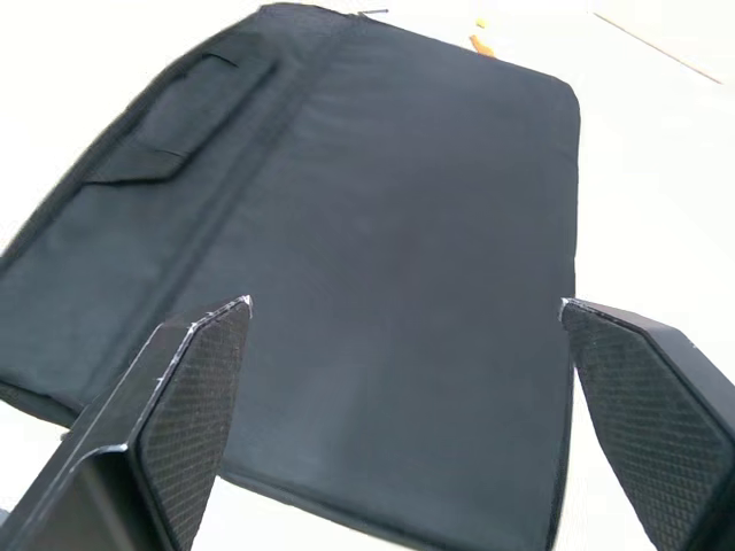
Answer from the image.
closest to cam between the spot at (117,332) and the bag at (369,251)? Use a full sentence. Between the spot at (117,332) and the bag at (369,251), the lens is nearest to the spot at (117,332).
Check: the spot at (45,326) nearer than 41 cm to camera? Yep
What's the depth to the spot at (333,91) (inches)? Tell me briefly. The spot at (333,91) is at a depth of 13.7 in.
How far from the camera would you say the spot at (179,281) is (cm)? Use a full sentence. Looking through the camera, the spot at (179,281) is about 23.0 cm away.
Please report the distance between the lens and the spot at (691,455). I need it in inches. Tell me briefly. The spot at (691,455) sits 2.5 in from the camera.
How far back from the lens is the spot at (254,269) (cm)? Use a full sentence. The estimated depth of the spot at (254,269) from the camera is 23.9 cm.
